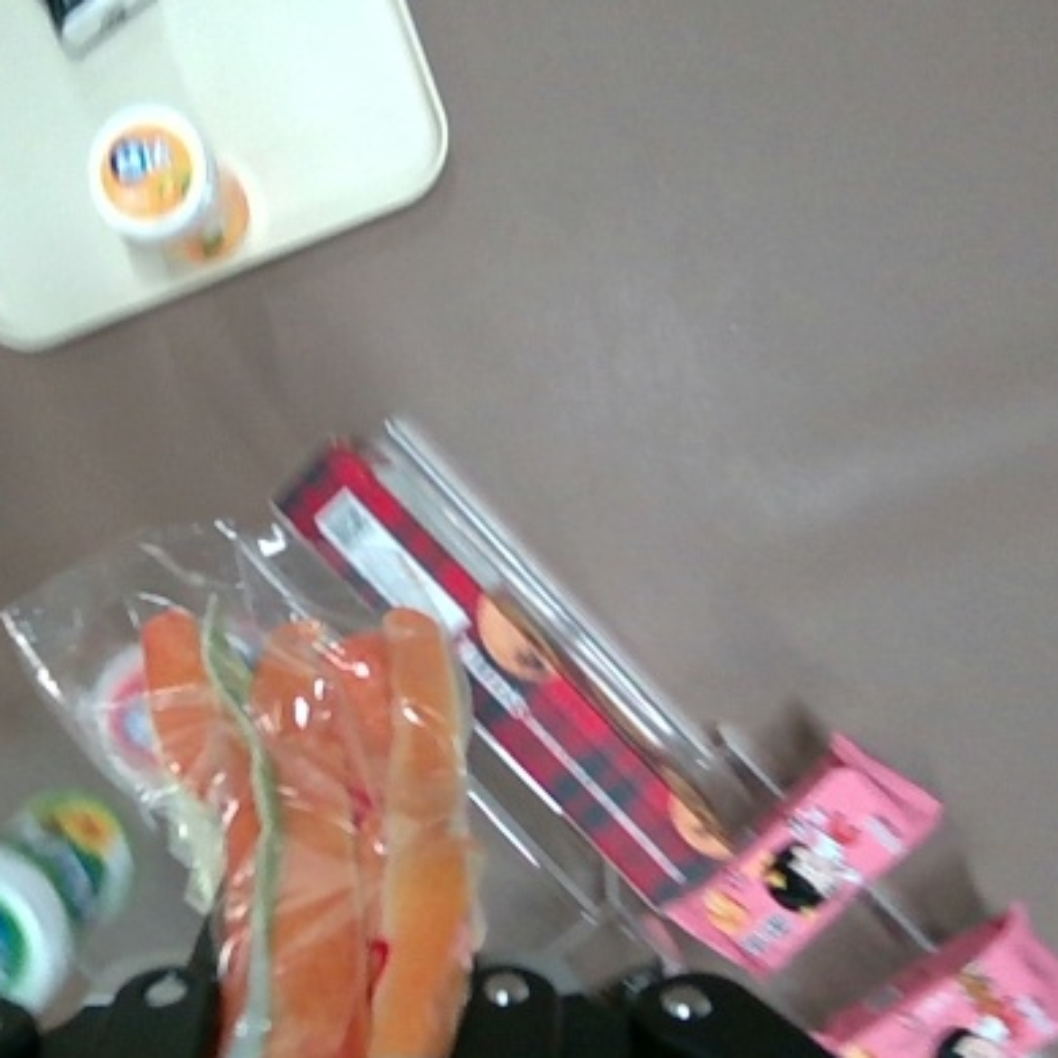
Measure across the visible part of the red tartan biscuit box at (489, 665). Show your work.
True size ≈ 23.2 cm
Endpoints: (305, 474), (698, 880)
Apparent size = √((698 - 305)² + (880 - 474)²) = 565 px
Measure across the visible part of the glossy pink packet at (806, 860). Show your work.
True size ≈ 11.6 cm
Endpoints: (717, 952), (894, 772)
Apparent size = √((894 - 717)² + (952 - 772)²) = 252 px
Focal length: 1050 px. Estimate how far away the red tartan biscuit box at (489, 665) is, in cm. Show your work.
Depth = focal length × true size / apparent size = 1050 × 23.2 / 565 = 43.1 cm
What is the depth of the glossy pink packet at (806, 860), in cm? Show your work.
Depth = focal length × true size / apparent size = 1050 × 11.6 / 252 = 48.3 cm
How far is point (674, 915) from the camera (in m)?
0.49
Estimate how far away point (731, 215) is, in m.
0.52
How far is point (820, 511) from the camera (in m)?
0.52
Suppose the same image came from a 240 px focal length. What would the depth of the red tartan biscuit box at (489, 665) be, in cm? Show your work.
Depth = focal length × true size / apparent size = 240 × 23.2 / 565 = 9.9 cm
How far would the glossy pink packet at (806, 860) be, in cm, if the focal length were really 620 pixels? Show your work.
Depth = focal length × true size / apparent size = 620 × 11.6 / 252 = 28.5 cm
